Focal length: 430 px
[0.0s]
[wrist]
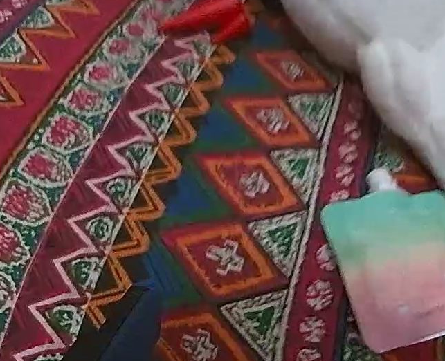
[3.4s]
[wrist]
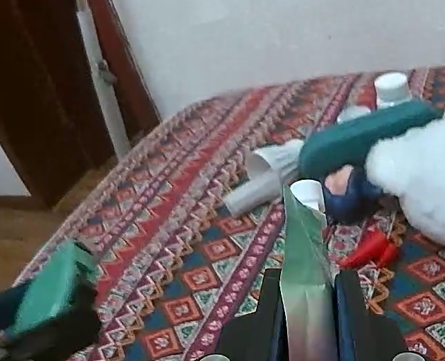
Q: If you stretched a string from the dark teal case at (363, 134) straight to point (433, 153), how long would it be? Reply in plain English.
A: I'd say 0.124 m.
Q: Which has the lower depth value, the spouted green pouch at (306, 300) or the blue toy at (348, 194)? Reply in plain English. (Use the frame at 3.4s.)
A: The spouted green pouch is closer to the camera.
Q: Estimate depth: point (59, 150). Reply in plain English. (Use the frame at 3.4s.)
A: Roughly 1.725 m from the viewpoint.
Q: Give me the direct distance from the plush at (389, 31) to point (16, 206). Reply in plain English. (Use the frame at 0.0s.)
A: 0.193 m
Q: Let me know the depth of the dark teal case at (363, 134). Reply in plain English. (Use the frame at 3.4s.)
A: 0.425 m from the camera.
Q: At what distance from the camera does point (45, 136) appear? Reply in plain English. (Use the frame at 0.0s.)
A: Depth: 0.194 m.
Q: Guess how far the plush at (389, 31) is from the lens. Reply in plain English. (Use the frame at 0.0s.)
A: Somewhere near 0.187 m.
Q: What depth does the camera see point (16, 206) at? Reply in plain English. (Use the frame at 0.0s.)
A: I'd estimate 0.174 m.
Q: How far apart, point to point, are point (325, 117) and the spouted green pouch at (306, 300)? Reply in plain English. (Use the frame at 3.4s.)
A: Straight line: 0.526 m.
